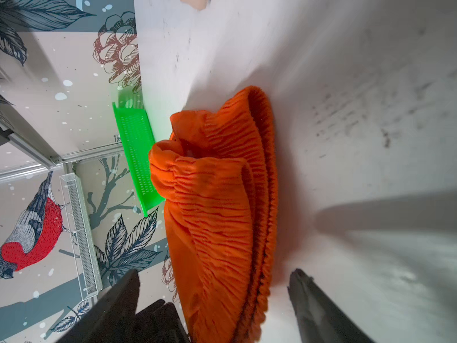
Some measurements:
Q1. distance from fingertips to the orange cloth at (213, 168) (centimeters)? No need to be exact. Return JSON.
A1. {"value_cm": 5}

